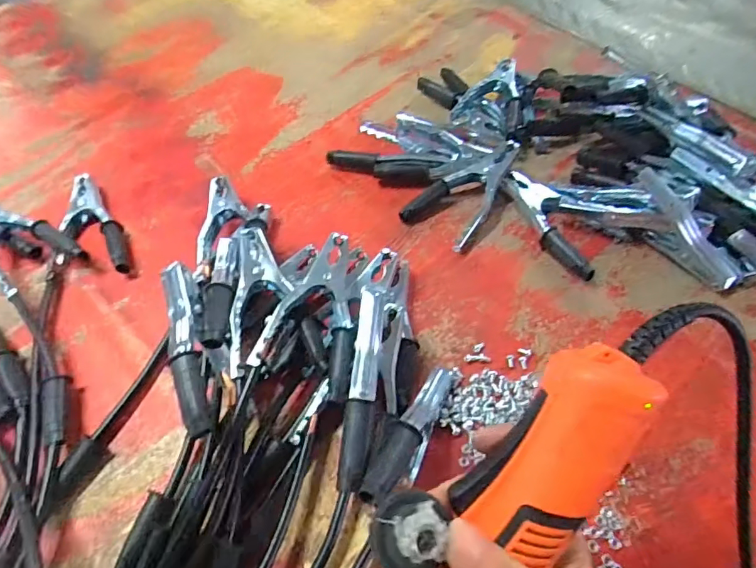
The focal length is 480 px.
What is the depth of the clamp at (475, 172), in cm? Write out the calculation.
Edges: (401, 220), (518, 145)
Real span ~ 14.9 cm
Apparent span = sqrt((518 - 401)**2 + (220 - 145)**2) = 139 px
Depth = focal length * real span / apparent span = 480 * 14.9 / 139 = 51.5 cm
